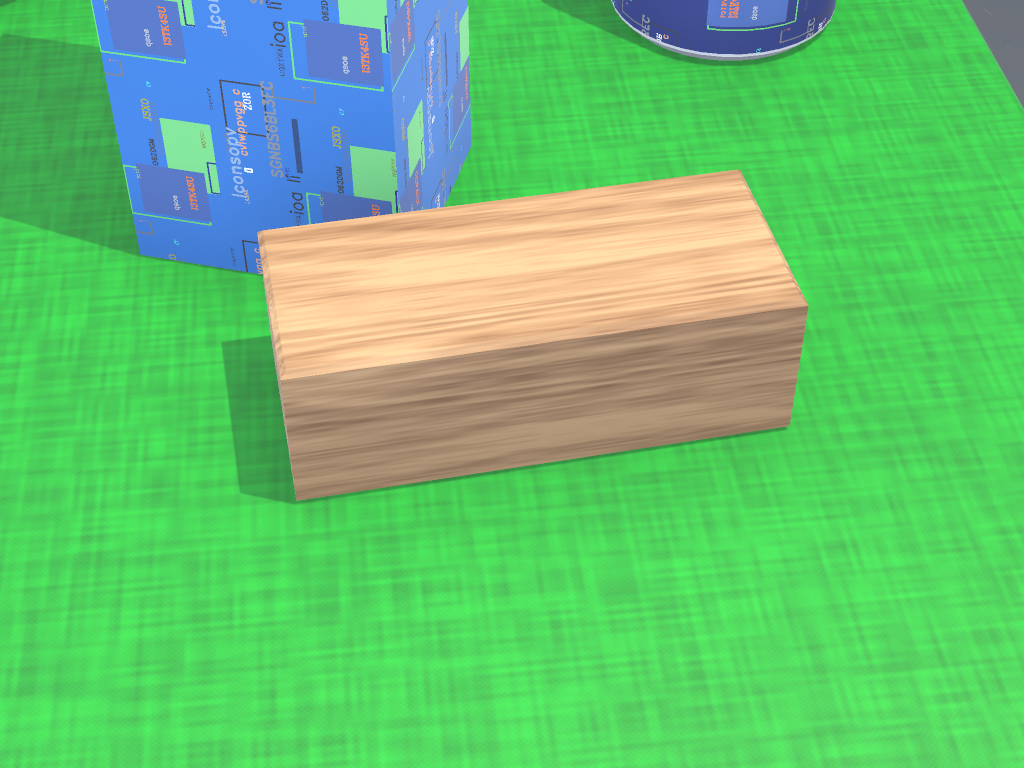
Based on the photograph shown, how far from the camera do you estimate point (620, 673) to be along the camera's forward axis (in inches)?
14.56

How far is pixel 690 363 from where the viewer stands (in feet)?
1.31

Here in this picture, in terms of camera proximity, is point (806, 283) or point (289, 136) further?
point (806, 283)

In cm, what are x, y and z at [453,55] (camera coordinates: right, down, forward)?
(-1.6, -9.0, 46.8)

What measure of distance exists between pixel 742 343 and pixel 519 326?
5.4 cm

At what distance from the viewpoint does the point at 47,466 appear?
41.5 centimetres

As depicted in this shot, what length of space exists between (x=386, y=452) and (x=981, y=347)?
161 mm

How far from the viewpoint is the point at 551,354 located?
0.39m

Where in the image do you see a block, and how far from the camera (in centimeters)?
(529, 331), 38.6 centimeters

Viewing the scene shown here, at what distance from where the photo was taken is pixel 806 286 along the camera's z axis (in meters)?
0.46

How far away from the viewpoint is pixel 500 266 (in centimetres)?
40.3

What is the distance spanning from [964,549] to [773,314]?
0.07m

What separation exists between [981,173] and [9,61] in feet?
0.99

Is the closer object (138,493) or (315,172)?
(138,493)

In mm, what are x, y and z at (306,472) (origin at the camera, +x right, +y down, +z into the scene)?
(-48, 21, 399)

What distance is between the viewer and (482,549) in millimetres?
395

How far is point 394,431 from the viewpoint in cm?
39.5

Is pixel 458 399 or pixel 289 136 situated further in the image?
pixel 289 136
